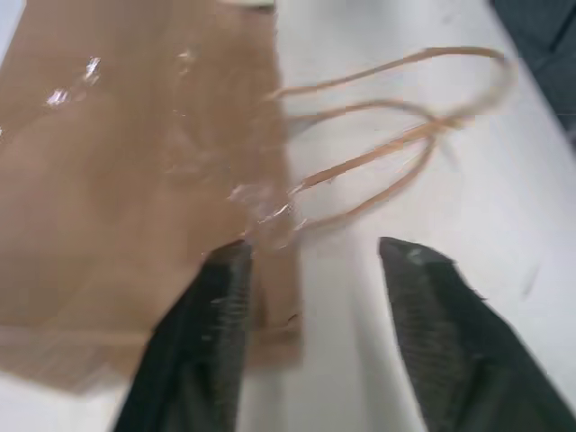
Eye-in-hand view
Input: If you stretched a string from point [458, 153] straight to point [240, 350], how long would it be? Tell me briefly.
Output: Roughly 16.6 cm.
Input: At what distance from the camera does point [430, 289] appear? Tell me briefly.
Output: Estimated at 7.2 cm.
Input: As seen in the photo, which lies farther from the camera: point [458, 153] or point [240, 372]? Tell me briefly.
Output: Point [458, 153] sits farther back.
